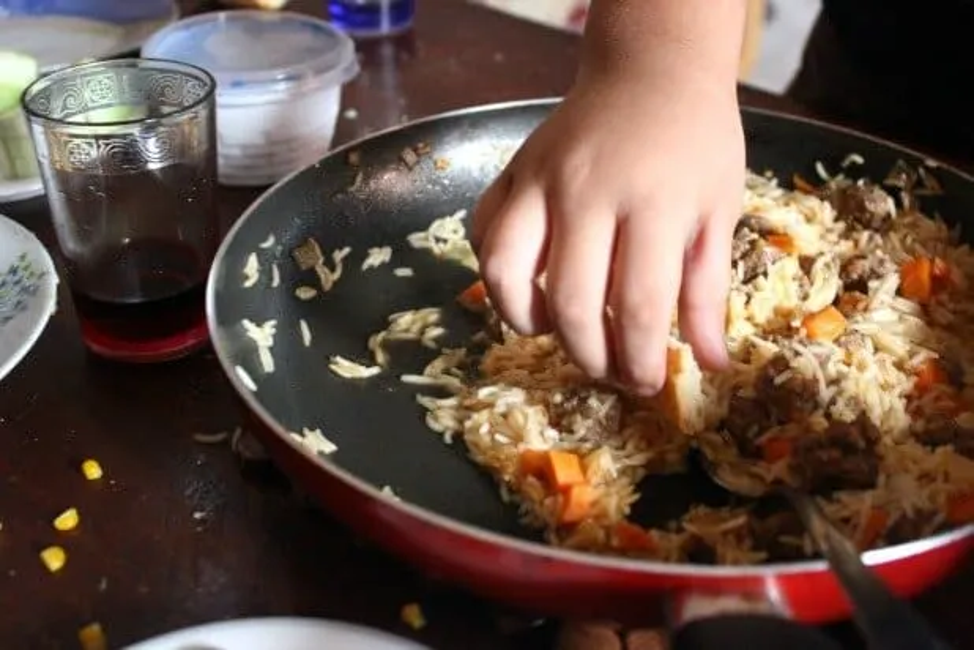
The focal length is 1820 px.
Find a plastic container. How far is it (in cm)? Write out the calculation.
Location: (265, 85)
Edges: (204, 14), (323, 155)
Apparent size = sqrt((323 - 204)**2 + (155 - 14)**2) = 185 px
True size ~ 7.6 cm
Distance from the camera = focal length * true size / apparent size = 1820 * 7.6 / 185 = 74.8 cm
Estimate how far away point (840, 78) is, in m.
0.829
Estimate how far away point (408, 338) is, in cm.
63.7
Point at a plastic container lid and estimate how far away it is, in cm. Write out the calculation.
Location: (259, 51)
Edges: (145, 43), (356, 59)
Apparent size = sqrt((356 - 145)**2 + (59 - 43)**2) = 212 px
True size ~ 9.0 cm
Distance from the camera = focal length * true size / apparent size = 1820 * 9.0 / 212 = 77.3 cm
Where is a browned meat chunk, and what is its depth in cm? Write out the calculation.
Location: (769, 404)
Edges: (730, 436), (806, 377)
Apparent size = sqrt((806 - 730)**2 + (436 - 377)**2) = 96 px
True size ~ 3.1 cm
Distance from the camera = focal length * true size / apparent size = 1820 * 3.1 / 96 = 58.8 cm
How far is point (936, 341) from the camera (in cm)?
63.1
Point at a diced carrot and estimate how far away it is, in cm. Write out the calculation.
Location: (553, 467)
Edges: (519, 458), (583, 475)
Apparent size = sqrt((583 - 519)**2 + (475 - 458)**2) = 66 px
True size ~ 2.1 cm
Distance from the camera = focal length * true size / apparent size = 1820 * 2.1 / 66 = 57.9 cm
